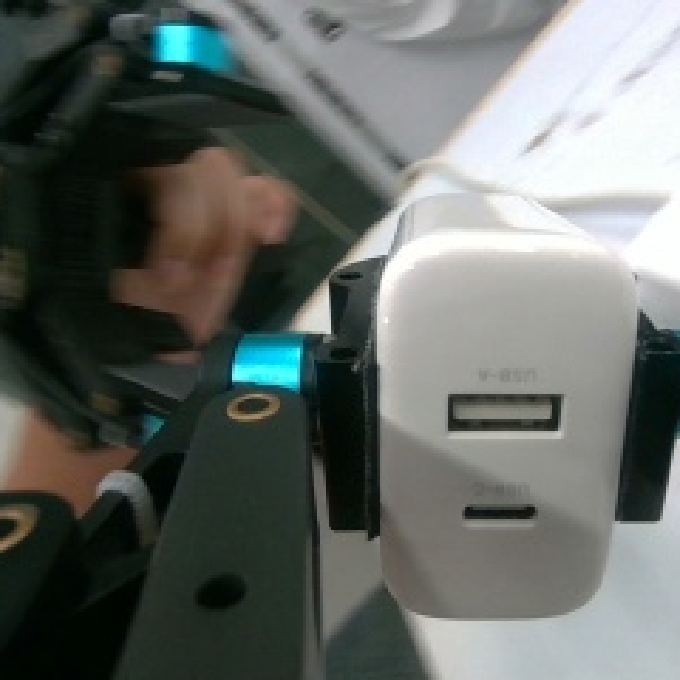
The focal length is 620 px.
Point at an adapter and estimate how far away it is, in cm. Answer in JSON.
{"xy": [505, 318], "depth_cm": 7.6}
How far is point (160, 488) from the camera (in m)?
0.075
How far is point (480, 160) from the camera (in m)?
0.475
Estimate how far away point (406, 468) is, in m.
0.084
